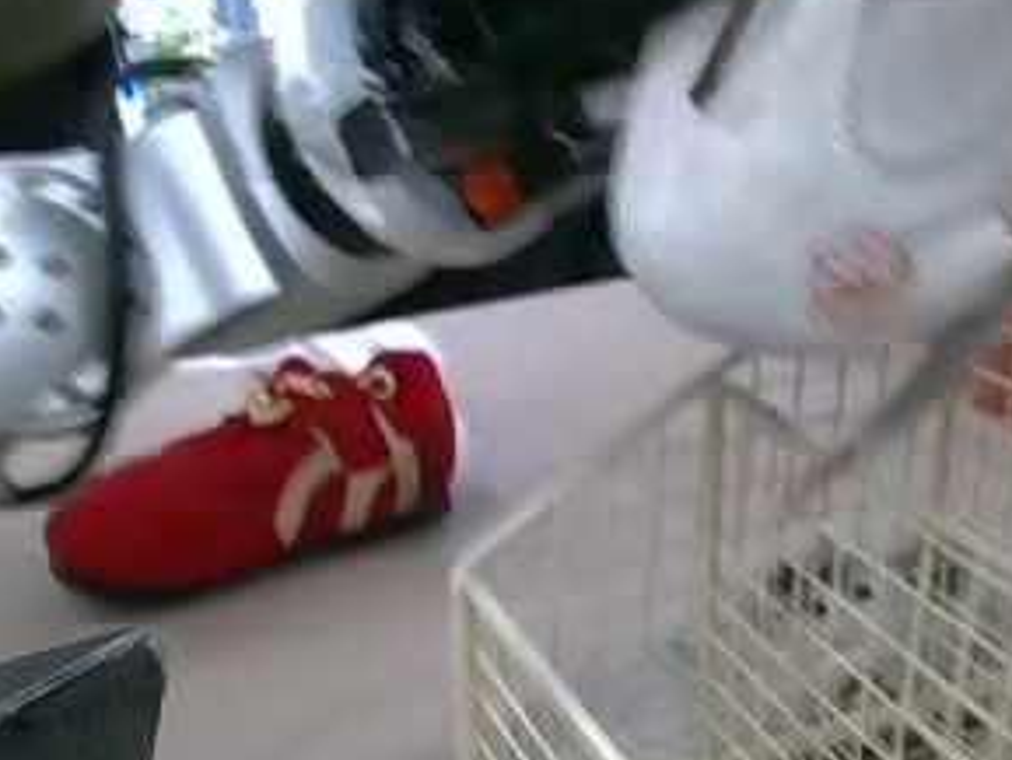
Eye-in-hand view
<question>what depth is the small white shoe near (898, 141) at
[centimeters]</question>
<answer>Maybe 17.4 cm.</answer>
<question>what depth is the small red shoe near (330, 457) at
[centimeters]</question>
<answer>Maybe 48.6 cm.</answer>
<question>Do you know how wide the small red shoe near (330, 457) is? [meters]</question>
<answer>Maybe 0.055 m.</answer>
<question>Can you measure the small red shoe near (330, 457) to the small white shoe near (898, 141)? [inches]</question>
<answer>They're about 13.2 in apart.</answer>
